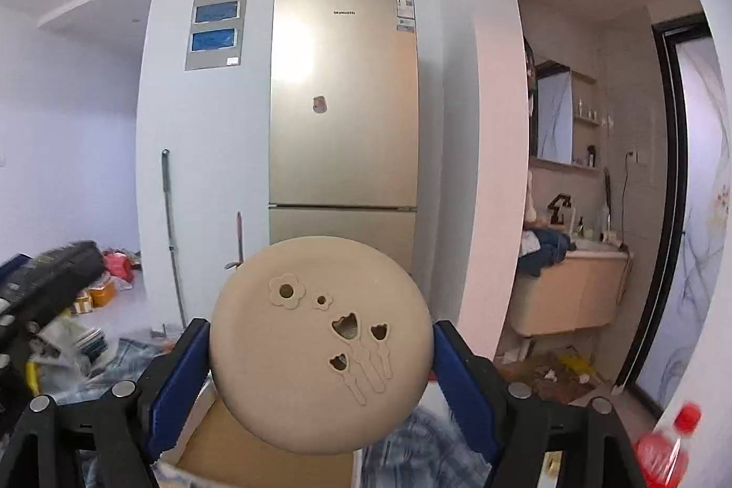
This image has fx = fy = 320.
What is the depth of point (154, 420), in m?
0.064
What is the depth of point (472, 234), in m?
1.176
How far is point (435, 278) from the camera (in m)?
1.616
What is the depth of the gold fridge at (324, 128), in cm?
110.2
